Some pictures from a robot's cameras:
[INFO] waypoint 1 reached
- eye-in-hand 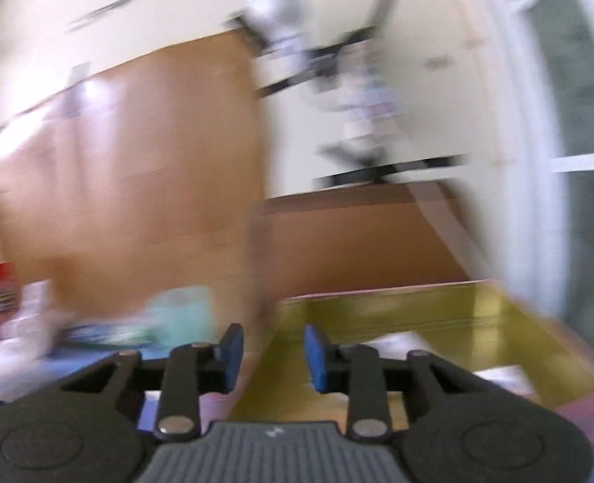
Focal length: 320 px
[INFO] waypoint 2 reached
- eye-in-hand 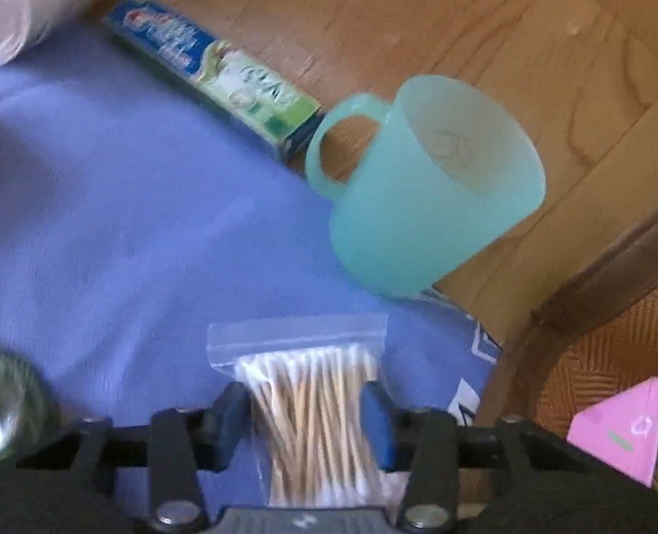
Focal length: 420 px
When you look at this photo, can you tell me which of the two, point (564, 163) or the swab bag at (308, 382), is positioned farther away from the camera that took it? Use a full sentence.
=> Of point (564, 163) and the swab bag at (308, 382), the one with the larger depth is point (564, 163).
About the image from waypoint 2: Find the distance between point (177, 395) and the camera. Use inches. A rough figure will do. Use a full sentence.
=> The z-distance from the camera to point (177, 395) is 6 inches.
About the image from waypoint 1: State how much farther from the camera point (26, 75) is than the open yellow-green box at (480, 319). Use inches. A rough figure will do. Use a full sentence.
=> Relative to the open yellow-green box at (480, 319), point (26, 75) is further back by 4 inches.
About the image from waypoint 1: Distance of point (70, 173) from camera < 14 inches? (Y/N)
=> N
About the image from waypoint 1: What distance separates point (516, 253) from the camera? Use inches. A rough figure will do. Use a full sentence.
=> The image puts point (516, 253) at a depth of 19 inches.
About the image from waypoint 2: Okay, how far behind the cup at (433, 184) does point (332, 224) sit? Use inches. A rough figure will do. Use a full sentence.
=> Relative to the cup at (433, 184), point (332, 224) is further back by 3 inches.
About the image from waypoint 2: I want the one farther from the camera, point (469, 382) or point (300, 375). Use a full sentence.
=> Between point (300, 375) and point (469, 382), the one that lies farther from the camera is point (469, 382).
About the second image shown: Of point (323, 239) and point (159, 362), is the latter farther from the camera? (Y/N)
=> N
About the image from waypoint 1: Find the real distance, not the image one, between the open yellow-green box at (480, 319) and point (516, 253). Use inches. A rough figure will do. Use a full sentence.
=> The open yellow-green box at (480, 319) and point (516, 253) are 6 inches apart.
